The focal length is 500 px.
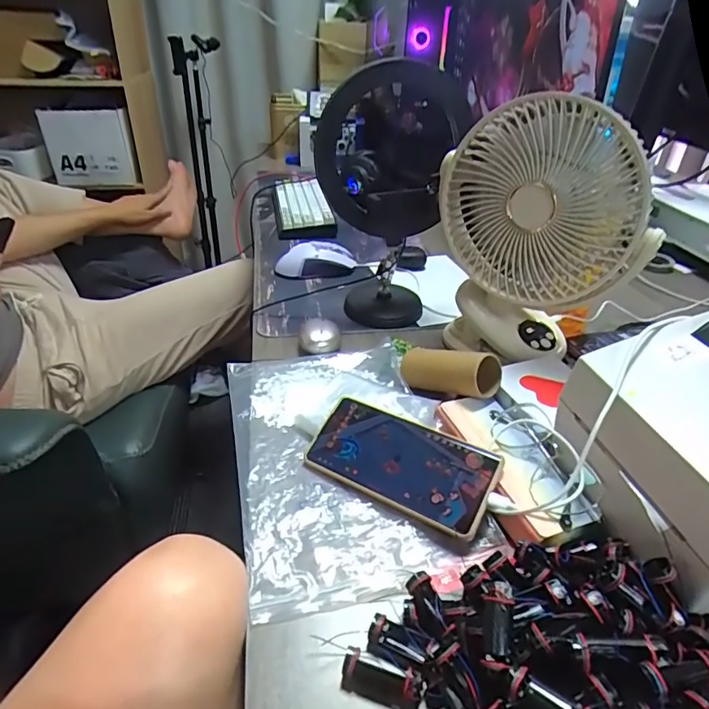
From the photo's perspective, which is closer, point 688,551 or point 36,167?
point 688,551

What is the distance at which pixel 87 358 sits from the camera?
101.8cm

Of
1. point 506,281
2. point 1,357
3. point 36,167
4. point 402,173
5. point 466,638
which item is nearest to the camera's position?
point 466,638

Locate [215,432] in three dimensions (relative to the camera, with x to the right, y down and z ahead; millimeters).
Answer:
(-487, 271, 1740)

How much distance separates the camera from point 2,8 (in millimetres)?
1349

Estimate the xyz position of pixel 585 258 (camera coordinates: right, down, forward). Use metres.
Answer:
(0.243, -0.102, 0.526)

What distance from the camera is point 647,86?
848mm

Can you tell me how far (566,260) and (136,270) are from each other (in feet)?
3.919

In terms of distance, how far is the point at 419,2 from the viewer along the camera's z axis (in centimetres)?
113.5

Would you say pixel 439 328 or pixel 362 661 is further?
pixel 439 328

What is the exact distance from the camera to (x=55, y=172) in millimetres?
1720

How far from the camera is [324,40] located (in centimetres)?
152.6

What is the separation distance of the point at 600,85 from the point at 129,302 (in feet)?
3.146

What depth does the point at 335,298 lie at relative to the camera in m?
0.707

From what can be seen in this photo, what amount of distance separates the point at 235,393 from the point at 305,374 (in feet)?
0.265

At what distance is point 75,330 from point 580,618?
1.038 metres

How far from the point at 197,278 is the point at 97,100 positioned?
808 millimetres

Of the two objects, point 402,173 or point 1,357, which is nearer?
point 1,357

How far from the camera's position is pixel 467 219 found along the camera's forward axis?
552 millimetres

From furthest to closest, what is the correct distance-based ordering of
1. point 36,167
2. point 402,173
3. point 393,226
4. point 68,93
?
point 36,167 → point 68,93 → point 402,173 → point 393,226

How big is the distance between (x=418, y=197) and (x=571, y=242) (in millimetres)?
182

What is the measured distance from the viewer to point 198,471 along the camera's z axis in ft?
4.717

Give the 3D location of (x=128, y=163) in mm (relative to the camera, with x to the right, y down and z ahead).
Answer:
(-811, -683, 1785)
